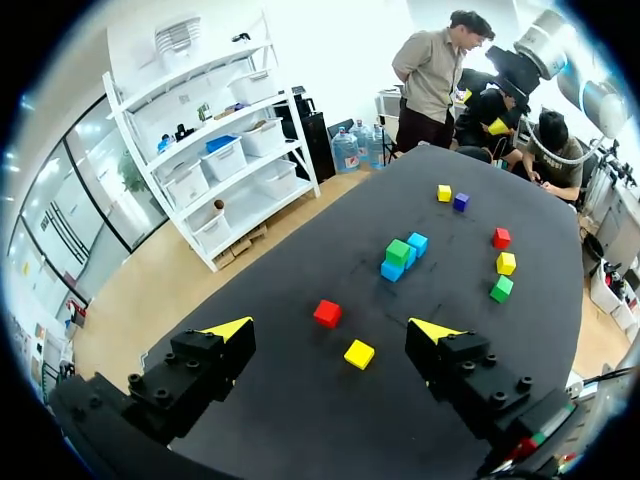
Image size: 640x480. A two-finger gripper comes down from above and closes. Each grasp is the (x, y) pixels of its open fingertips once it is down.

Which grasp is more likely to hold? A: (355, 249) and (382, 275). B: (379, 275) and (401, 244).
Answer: B

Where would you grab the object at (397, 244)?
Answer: [[383, 255], [408, 270]]

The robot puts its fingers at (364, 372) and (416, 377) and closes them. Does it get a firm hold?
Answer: No

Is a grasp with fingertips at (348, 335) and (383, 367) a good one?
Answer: Yes

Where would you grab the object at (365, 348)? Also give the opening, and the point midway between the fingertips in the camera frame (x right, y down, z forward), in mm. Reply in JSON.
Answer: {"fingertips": [[345, 348], [375, 366]], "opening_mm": 53, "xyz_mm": [44, 161, 268]}

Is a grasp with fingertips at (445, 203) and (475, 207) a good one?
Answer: Yes

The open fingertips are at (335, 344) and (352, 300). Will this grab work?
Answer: No

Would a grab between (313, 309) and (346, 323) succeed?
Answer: Yes

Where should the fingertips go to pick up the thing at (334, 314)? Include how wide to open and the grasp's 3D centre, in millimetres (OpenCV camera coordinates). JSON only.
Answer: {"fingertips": [[316, 329], [341, 305]], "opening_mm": 56, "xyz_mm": [0, 116, 322]}

